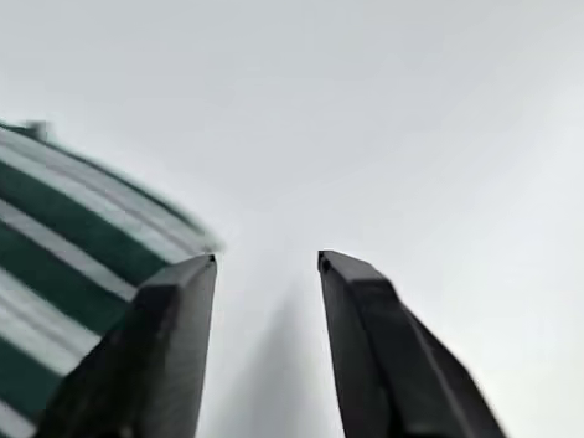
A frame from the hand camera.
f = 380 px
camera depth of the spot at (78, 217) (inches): 5
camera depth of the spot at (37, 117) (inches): 7
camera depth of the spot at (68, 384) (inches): 2
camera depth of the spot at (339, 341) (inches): 3
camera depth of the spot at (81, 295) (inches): 5
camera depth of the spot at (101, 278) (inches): 5
